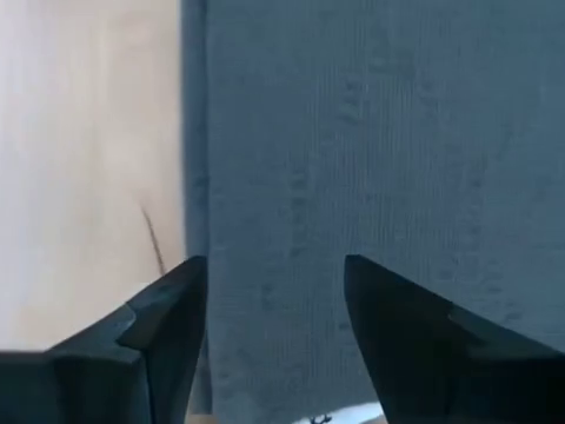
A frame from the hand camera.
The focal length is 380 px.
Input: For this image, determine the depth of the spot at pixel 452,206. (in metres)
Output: It's about 0.165 metres away.
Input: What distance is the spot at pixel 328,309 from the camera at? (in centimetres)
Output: Maybe 15.7 centimetres.
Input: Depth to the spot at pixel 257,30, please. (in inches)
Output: Somewhere near 5.7 inches.
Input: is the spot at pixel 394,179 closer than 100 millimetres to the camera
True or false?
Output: false
